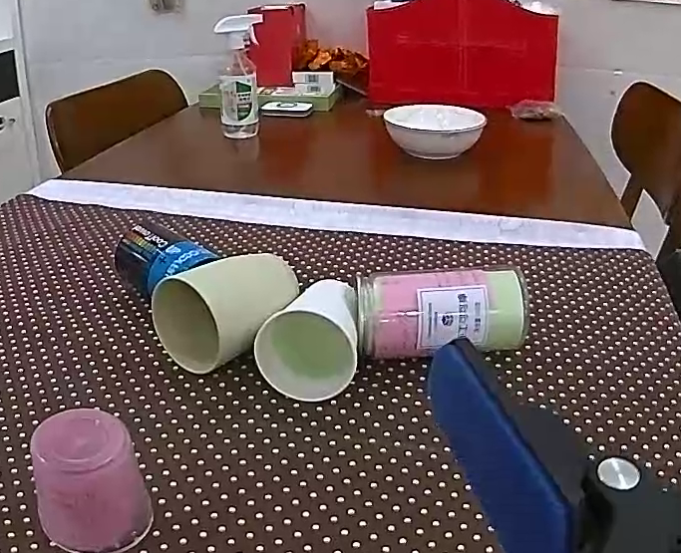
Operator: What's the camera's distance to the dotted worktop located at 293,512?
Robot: 0.358 meters
